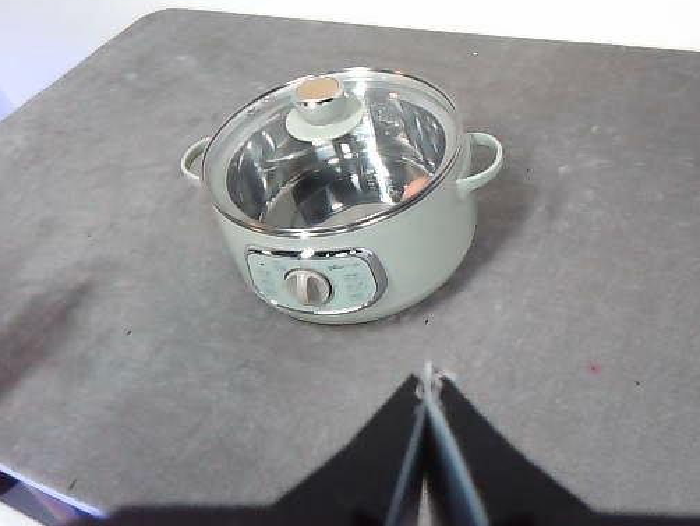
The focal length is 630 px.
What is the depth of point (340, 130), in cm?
57.5
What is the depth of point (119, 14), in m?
1.223
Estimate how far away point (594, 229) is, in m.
0.650
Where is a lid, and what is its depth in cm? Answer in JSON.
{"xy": [297, 168], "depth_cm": 65.3}
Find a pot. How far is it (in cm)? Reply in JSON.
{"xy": [336, 179], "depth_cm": 67.6}
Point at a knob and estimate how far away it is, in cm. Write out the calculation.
Pixel: (308, 286)
Endpoints: (293, 270), (324, 302)
Apparent size = sqrt((324 - 293)^2 + (302 - 270)^2) = 45 px
True size ≈ 3.9 cm
Distance = focal length * true size / apparent size = 630 * 3.9 / 45 = 54.6 cm
